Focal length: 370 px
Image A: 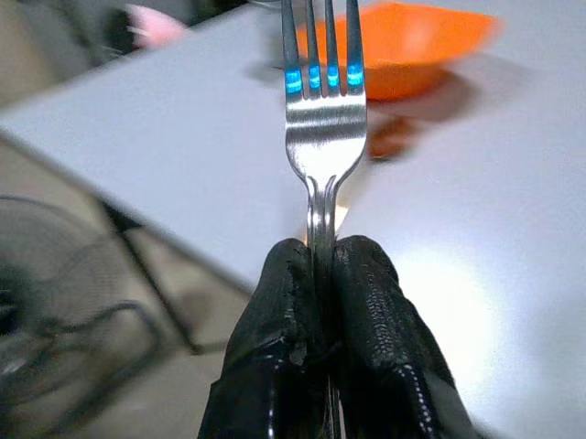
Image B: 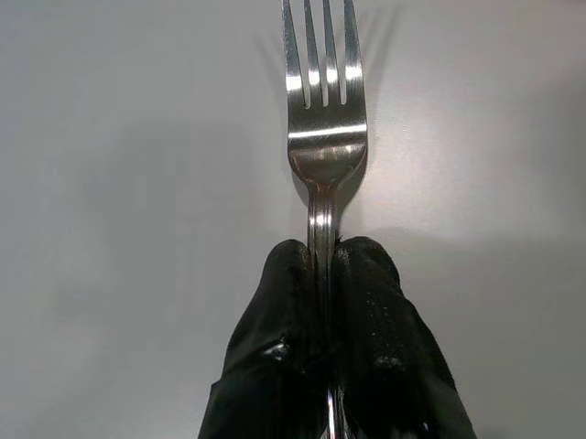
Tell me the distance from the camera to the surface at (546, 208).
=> 10.2 cm
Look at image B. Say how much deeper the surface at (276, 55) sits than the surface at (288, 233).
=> 2.1 cm
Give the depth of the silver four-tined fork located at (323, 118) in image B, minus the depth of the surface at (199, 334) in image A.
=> -76.2 cm
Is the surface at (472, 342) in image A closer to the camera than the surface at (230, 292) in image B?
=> no
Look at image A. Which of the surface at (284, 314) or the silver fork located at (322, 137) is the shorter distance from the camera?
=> the surface at (284, 314)
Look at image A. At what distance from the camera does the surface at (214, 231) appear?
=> 28.4 cm
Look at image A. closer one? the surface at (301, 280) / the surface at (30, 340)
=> the surface at (301, 280)
